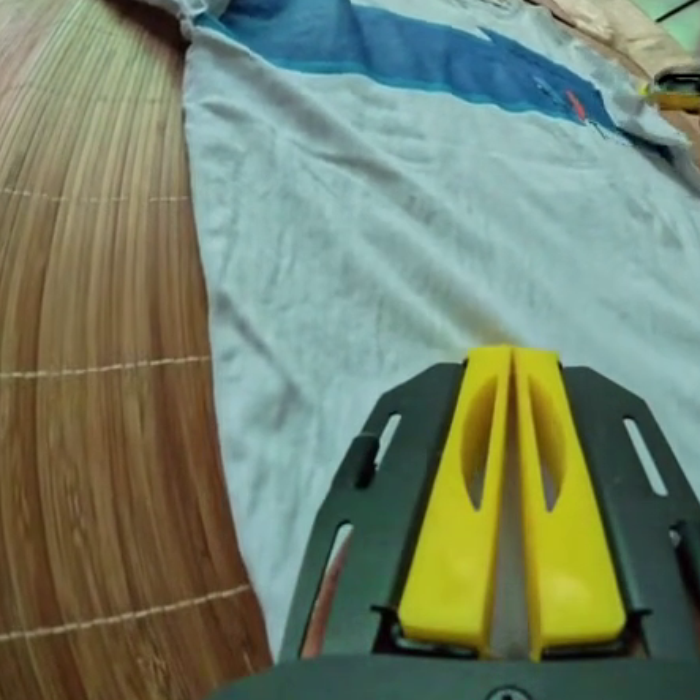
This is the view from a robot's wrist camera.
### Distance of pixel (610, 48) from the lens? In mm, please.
It's about 816 millimetres away.

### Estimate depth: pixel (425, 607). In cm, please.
6.2 centimetres from the camera.

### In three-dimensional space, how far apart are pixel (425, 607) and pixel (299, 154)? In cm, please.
About 22.8 centimetres, straight-line.

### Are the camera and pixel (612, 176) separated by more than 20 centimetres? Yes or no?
yes

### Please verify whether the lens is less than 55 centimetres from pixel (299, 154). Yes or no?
yes

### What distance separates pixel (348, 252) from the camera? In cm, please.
I'd estimate 21.2 centimetres.

